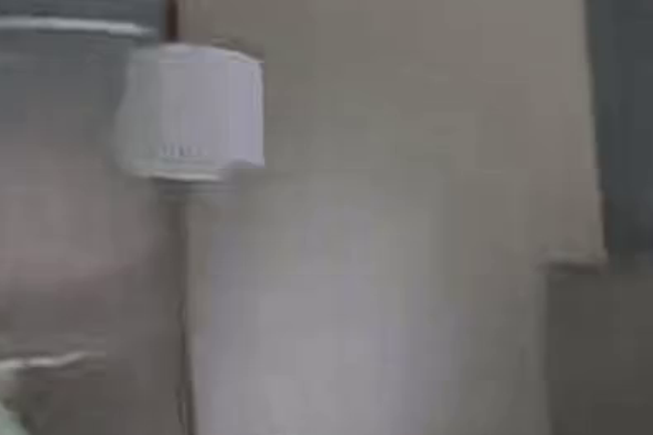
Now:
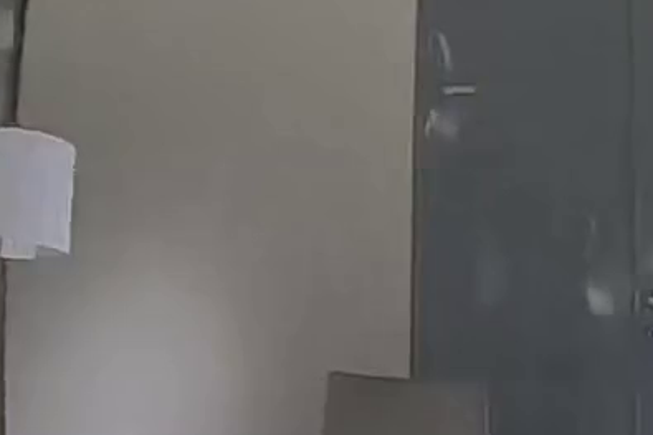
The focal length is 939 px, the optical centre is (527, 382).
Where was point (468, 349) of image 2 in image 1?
out of view
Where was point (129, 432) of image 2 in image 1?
[318, 350]
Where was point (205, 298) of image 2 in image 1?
[387, 211]
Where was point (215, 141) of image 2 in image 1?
[384, 56]
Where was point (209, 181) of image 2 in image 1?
[381, 95]
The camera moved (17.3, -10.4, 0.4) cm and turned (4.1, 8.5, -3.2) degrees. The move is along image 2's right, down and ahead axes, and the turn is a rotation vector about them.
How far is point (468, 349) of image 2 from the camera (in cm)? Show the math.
Same point in image 1: out of view, so can't triangulate
Depth by eye ≈ 298.9 cm
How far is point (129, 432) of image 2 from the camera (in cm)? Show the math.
Same point in image 1: (318, 350)
Lens distortion: too large to triangulate
Depth by eye ≈ 285.6 cm
